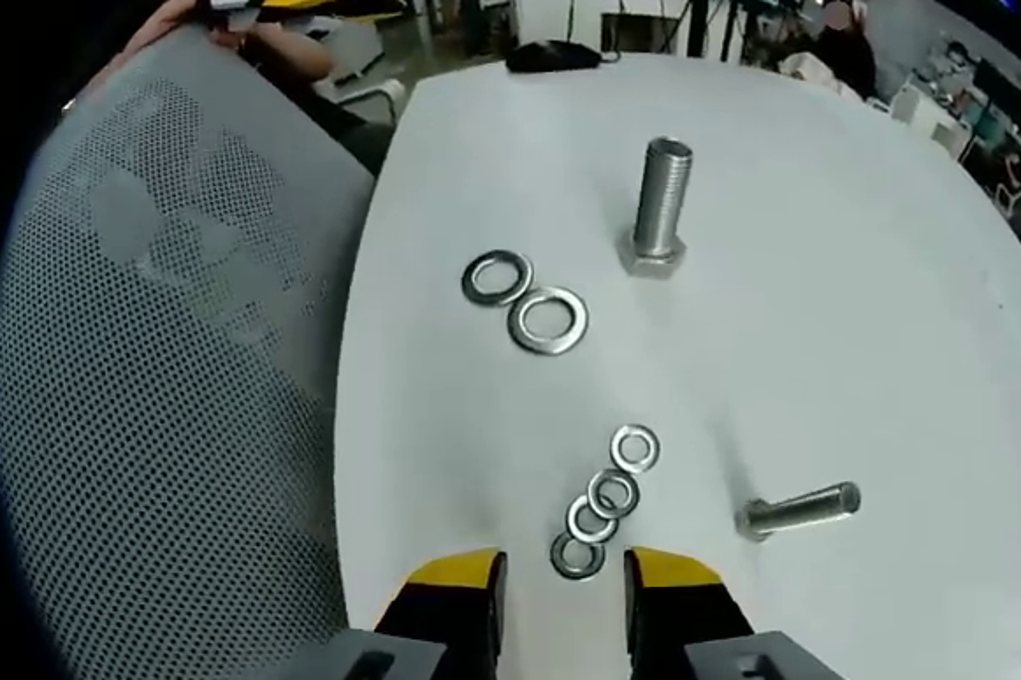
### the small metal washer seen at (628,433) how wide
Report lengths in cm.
2.0 centimetres

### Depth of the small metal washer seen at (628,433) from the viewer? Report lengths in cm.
14.5 centimetres

